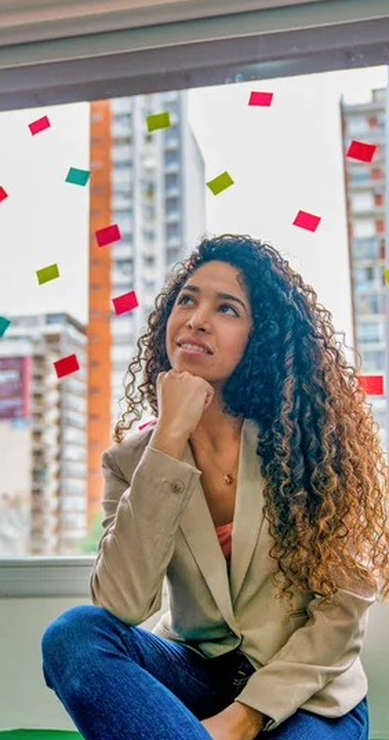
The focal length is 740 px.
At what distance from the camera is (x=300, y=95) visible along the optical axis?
6.51 feet

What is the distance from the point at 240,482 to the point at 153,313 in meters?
0.46

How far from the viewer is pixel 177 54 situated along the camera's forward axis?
6.58 feet

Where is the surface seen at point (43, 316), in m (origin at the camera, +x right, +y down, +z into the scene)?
(-0.44, -0.16, 2.14)

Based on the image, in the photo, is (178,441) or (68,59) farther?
(68,59)

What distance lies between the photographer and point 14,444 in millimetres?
2198

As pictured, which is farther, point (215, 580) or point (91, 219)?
point (91, 219)

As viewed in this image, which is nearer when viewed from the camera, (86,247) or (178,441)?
(178,441)

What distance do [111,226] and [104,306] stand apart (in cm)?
23

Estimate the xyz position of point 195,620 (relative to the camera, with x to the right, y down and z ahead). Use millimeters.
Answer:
(1, 461, 1367)

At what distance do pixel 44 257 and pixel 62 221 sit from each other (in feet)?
0.38

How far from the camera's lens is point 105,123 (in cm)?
213

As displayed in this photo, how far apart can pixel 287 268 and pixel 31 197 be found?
935 millimetres

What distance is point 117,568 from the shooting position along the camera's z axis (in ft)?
4.07

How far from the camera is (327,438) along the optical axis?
4.68 ft

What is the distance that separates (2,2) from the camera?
6.56 ft

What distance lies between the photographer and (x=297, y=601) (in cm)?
134

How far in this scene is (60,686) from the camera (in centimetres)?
112

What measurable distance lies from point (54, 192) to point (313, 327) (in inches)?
38.9

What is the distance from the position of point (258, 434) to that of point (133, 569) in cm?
38

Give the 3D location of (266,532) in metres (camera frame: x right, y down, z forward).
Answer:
(0.13, 0.30, 1.35)
